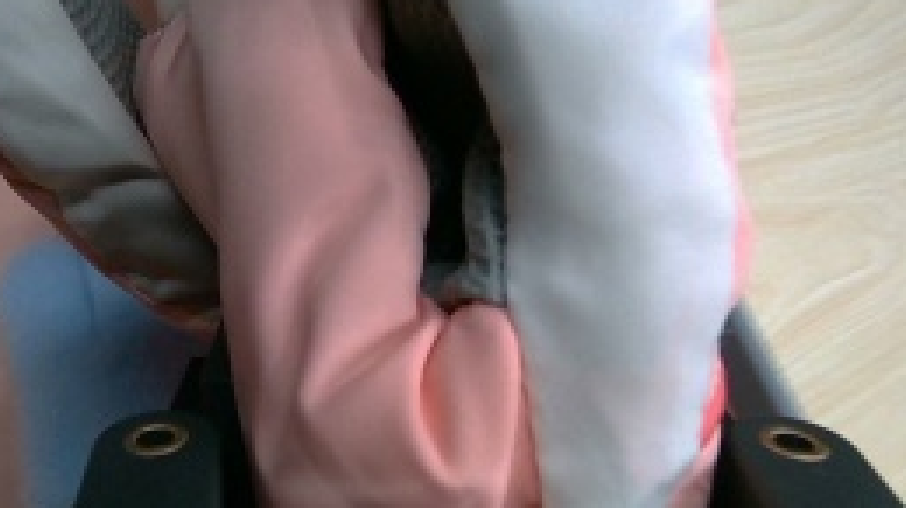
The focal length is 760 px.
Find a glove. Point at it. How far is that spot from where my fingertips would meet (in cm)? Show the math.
Where the fingertips would meet: pixel (425, 320), depth ≈ 11.4 cm
Glove: pixel (480, 380), depth ≈ 6.5 cm
Ahead = object depth − fingertip depth = 6.5 − 11.4 = -4.9 cm
Right of the fingertips ≈ 0.1 cm
Down from the fingertips ≈ 0.2 cm
Distance = √(ahead² + right² + down²) = √((-4.9)² + 0.1² + 0.2²) = 4.9 cm
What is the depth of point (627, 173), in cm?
6.2
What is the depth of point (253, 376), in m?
0.070
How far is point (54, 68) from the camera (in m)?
0.078
